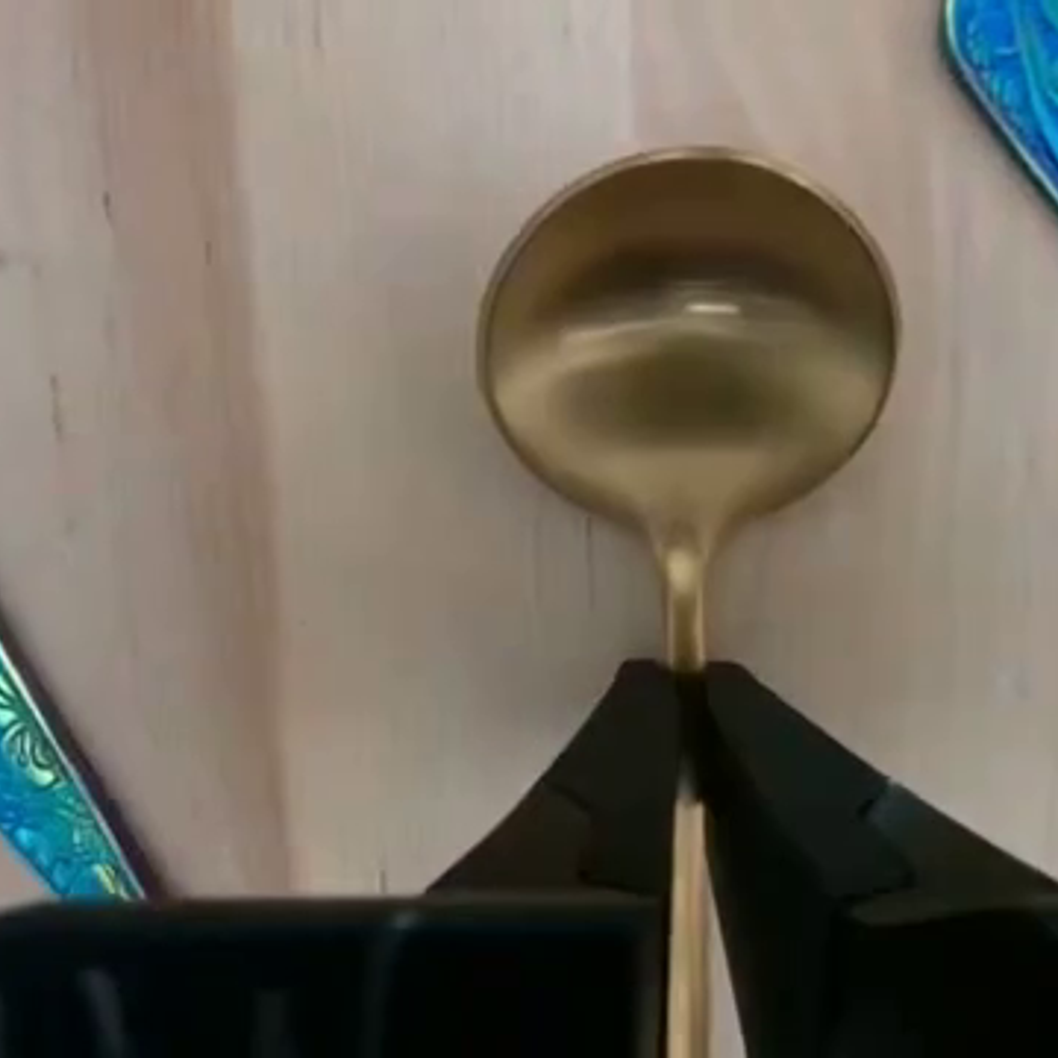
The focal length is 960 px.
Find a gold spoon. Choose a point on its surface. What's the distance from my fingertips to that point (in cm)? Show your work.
Where the fingertips would meet: at (701, 696), depth ~ 10.9 cm
Gold spoon: at (689, 304), depth ~ 8.7 cm
Forward = object depth - fingertip depth = 8.7 - 10.9 = -2.2 cm
Right of the fingertips ~ -0.3 cm
Down from the fingertips ~ -3.9 cm
Total distance = sqrt(forward**2 + right**2 + down**2) = sqrt((-2.2)**2 + (-0.3)**2 + (-3.9)**2) = 4.5 cm
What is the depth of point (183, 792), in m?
0.11
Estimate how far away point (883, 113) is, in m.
0.09
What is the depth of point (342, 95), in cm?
9.1
